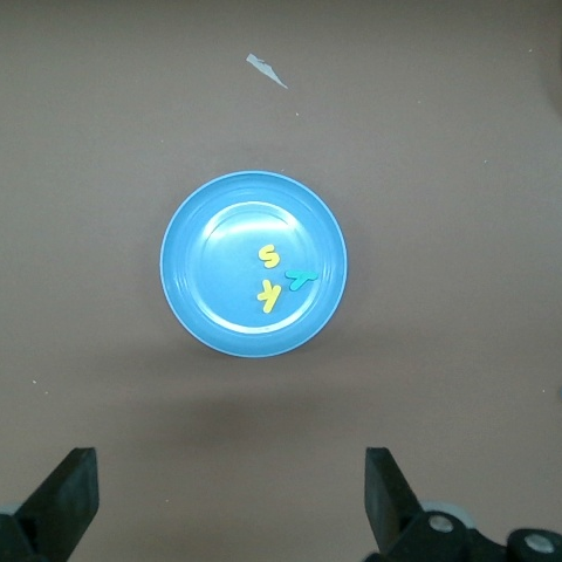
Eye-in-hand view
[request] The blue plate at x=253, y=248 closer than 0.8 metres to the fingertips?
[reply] Yes.
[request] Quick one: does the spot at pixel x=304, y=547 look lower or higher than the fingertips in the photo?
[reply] Lower.
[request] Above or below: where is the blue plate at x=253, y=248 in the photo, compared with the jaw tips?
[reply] Above.
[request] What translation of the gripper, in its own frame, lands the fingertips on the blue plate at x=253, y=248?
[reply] Right by 0.001 metres; up by 0.074 metres; forward by 0.339 metres.
